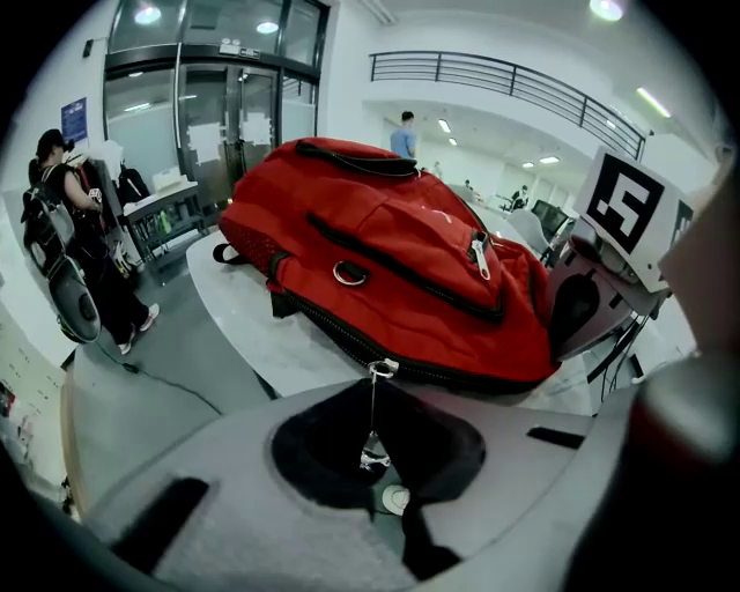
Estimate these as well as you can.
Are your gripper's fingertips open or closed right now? My gripper's fingertips are closed together.
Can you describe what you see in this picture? I see a red backpack with black zippers on a white table in front of my gripper, in a bright indoor space with glass doors, an upper railing and a few people in the background.
Could you estimate how far the slider located at <383, 369> is from the camera in inches? Tell me briefly. Roughly 4.6 inches from the viewpoint.
Is the camera more than 3 inches away from the spot at pixel <348, 256>? True or false? true
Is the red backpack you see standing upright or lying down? The red backpack is lying down on the table.
Looking at this photo, what's the depth of the main zipper track located at <337, 330> in inches? Tell me briefly. Estimated at 4.5 inches.
